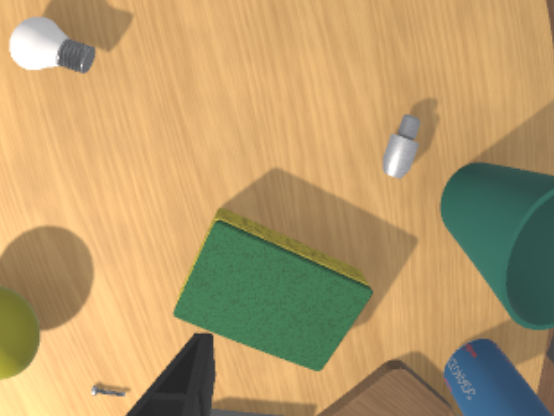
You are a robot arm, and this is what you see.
### Find the depth of the bulb seen at x=47, y=47. Measure in mm.
201

### Less than 150 mm from the camera: is that where the spot at pixel x=248, y=269 is?
No

### i need the depth for the spot at pixel x=517, y=305
Measure in mm.
202

### How far does the camera sit from the plug seen at x=402, y=147 (mm)?
241

### How far away does the sponge seen at x=271, y=291 sit from the point where this was shot (mm)?
248

### how far away is the cup seen at x=547, y=244 from the camera in this shot
Measure in mm.
229

### the spot at pixel x=486, y=287 further from lens than the spot at pixel x=277, y=85
Yes

### In the actual world, the cup seen at x=547, y=244 is how far from the spot at pixel x=321, y=187 (mm)?
148

